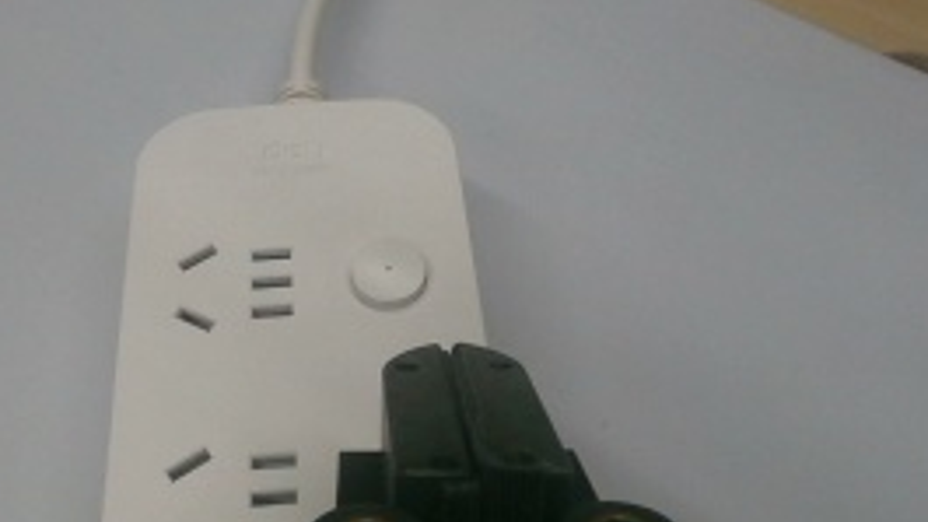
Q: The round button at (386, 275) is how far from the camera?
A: around 143 millimeters
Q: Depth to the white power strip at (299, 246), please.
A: around 148 millimeters
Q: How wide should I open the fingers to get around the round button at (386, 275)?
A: around 15 millimeters
